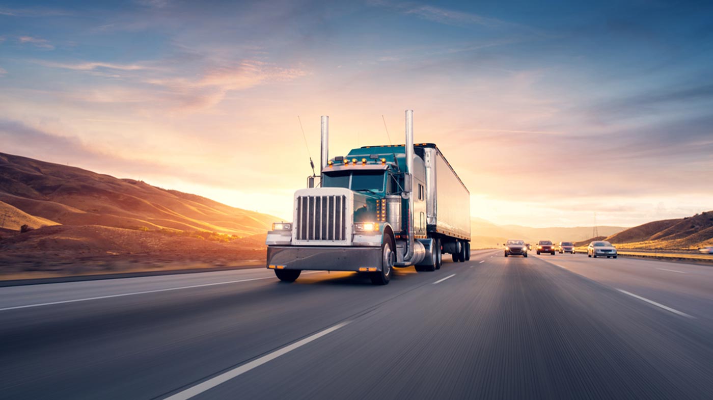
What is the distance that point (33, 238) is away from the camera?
40812 mm

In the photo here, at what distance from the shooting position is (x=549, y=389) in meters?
4.35

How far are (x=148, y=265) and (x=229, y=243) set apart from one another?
24.4 metres

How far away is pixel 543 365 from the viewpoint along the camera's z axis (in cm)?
514

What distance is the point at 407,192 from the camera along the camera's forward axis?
607 inches

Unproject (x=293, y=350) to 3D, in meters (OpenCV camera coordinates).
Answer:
(-0.72, 1.72, 5.58)

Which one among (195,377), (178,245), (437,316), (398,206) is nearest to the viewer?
(195,377)

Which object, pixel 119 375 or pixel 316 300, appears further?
pixel 316 300

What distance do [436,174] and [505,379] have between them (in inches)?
633

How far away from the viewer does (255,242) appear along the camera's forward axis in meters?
55.9

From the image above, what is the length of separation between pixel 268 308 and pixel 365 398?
526 cm

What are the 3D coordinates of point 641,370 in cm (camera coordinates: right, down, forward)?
(293, 175, 502)

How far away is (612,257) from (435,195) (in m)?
32.6

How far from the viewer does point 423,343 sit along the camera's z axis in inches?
242

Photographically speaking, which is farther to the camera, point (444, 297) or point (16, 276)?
point (16, 276)

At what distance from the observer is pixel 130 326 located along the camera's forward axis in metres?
7.07

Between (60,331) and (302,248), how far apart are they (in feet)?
23.5

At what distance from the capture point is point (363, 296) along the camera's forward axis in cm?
1107

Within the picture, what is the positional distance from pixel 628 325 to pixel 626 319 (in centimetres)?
67

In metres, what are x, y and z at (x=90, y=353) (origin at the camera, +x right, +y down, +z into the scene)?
(-2.97, 1.71, 5.45)

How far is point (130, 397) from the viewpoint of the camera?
13.0 ft

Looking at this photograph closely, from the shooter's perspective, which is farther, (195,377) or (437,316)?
(437,316)

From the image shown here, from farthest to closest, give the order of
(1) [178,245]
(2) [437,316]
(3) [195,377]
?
(1) [178,245], (2) [437,316], (3) [195,377]
